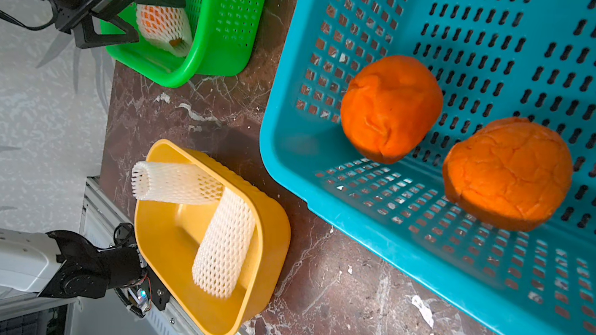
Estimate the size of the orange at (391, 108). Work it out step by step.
Real size ≈ 6.4 cm
Edge pixels: (357, 74), (422, 139)
Apparent size = √((422 - 357)² + (139 - 74)²) = 92 px
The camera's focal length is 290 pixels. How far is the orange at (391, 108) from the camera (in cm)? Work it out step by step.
Depth = focal length × real size / apparent size = 290 × 6.4 / 92 = 20.2 cm
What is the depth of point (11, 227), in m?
0.619
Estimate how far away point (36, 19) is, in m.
0.540
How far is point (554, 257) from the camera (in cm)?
17.4
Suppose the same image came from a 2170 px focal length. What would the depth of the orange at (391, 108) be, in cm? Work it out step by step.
Depth = focal length × real size / apparent size = 2170 × 6.4 / 92 = 151.0 cm
